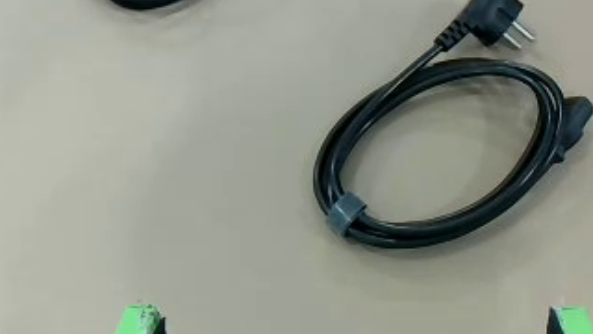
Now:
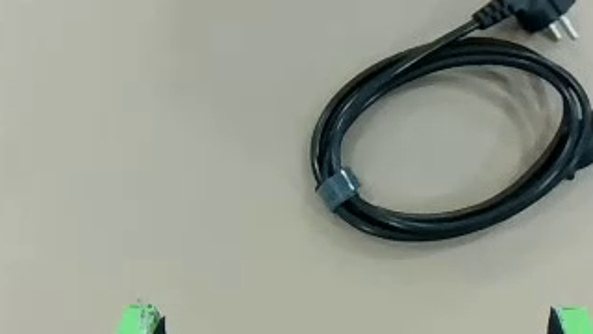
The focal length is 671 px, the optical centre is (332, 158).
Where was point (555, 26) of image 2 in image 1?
[509, 34]
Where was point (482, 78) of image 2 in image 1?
[459, 94]
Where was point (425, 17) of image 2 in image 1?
[393, 55]
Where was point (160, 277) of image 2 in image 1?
[195, 329]
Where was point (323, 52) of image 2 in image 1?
[308, 103]
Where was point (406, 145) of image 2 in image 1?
[401, 167]
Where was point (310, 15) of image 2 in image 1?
[290, 75]
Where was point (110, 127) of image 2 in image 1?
[127, 204]
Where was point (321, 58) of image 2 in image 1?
[307, 108]
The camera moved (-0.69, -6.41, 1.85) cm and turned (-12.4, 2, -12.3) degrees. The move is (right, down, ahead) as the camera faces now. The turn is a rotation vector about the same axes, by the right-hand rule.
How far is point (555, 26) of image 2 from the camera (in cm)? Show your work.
Match in image 1: (509, 34)
Lens distortion: too large to triangulate
Estimated depth ≈ 39.3 cm
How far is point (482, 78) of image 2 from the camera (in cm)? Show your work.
Match in image 1: (459, 94)
Lens distortion: small
Without the rotation = (459, 94) rotated by (12.4, -2, 12.3) degrees = (467, -28)
Shift in y = -28 - 78 = -106 px
Pixels from centre = -28 - 158 = -186 px
Depth = (focal length × move down - pixels from centre × move ahead) / shift = (671 × (-6.41) - (-186) × 1.85) / (-106) = (-4301.11 - (-344.1)) / (-106) = -3957.01 / (-106) = 37.3 cm
